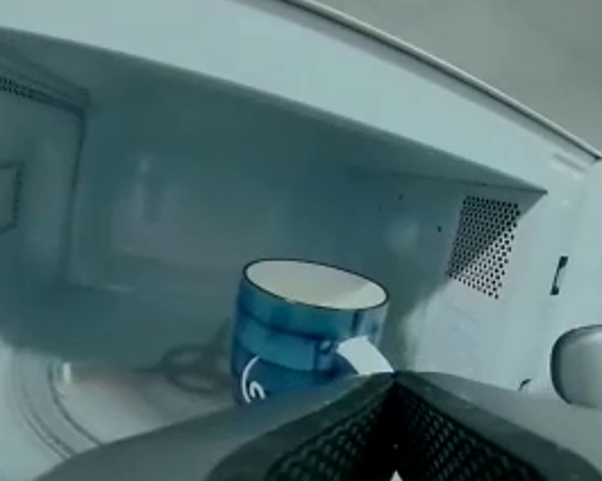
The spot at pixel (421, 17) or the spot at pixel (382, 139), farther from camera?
the spot at pixel (421, 17)
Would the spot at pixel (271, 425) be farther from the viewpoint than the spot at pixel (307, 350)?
nope
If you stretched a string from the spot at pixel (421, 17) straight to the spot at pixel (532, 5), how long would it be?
about 1315 mm
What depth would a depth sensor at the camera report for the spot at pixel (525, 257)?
about 151 mm
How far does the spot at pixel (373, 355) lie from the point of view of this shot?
about 138 mm
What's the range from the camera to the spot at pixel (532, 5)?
about 2545 mm
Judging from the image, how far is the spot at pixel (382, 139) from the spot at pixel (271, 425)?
about 96 mm
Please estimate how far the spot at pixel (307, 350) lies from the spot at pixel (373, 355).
about 27 mm
